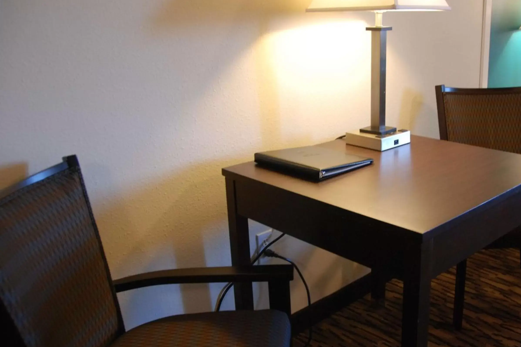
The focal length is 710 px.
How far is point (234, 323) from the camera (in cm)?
201.9
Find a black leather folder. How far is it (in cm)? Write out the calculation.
Position in the image: (310, 161)
Opposite edges: (254, 160), (371, 162)
Size in pixels = √((371 - 254)² + (162 - 160)²) = 117 px
True size ≈ 37.3 cm
Distance = focal length × true size / size in pixels = 710 × 37.3 / 117 = 226.4 cm
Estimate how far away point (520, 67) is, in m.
3.94
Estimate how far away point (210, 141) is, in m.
2.39
